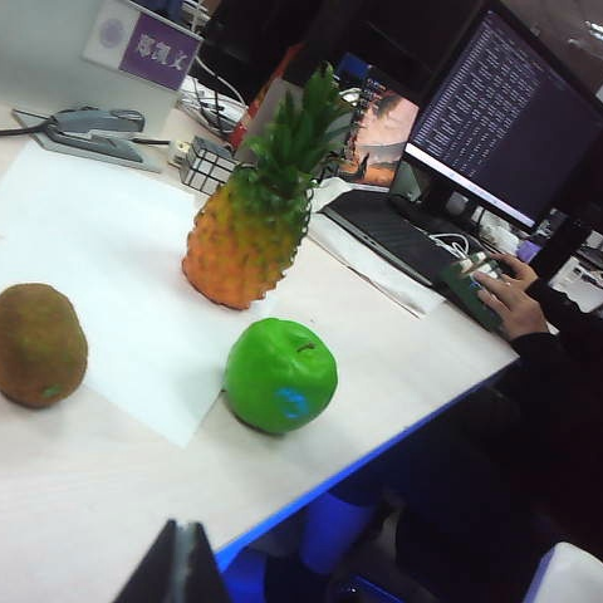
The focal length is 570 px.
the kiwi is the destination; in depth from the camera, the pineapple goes closer
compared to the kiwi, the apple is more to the right in this shot.
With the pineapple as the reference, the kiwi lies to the left in the picture.
